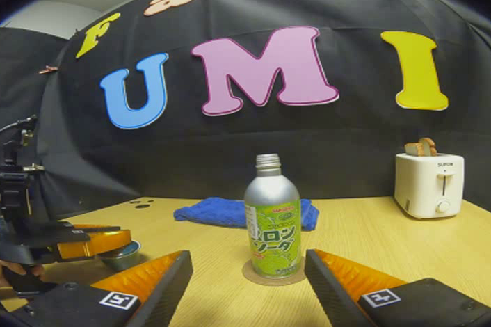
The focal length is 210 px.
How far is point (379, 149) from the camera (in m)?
0.479
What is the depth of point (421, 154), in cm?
34.5
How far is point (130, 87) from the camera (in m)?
0.561
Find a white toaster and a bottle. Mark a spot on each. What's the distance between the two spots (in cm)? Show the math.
White toaster: at (423, 188), depth ≈ 30.8 cm
Bottle: at (271, 198), depth ≈ 23.7 cm
Gap in the image plane ≈ 33.7 cm
Depth gap = 30.8 − 23.7 = 7.1 cm
Total distance = √(gap in the image plane² + depth gap²) = √(33.7² + 7.1²) = 34.4 cm
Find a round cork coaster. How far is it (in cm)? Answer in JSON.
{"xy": [271, 282], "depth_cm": 24.8}
